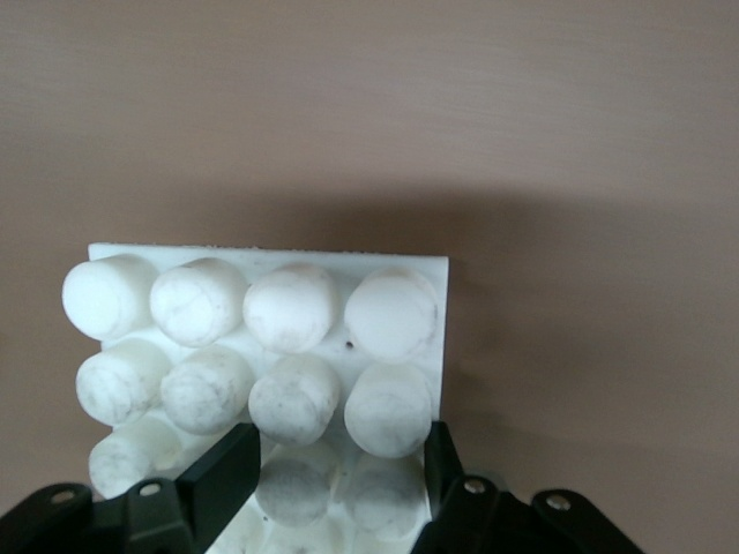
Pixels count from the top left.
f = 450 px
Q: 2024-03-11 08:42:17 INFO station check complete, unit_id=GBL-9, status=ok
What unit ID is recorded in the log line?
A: GBL-9
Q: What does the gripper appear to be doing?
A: It seems to be gripping or about to grip a white object with rounded bumps.
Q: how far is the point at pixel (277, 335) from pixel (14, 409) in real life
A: 14.8 cm
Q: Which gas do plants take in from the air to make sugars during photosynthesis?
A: Plants take in carbon dioxide during photosynthesis.
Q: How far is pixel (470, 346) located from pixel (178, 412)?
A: 9.6 cm
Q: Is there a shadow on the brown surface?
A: Yes, a soft shadow falls on the brown surface.
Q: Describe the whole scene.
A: A white block covered in rows of rounded, peg-like bumps sits between two black gripper fingers. The bumps have faint grey smudges on them. Behind it is a plain brownish surface with a soft shadow.
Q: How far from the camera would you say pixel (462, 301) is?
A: 15.2 cm
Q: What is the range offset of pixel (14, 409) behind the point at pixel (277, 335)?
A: 6.5 cm
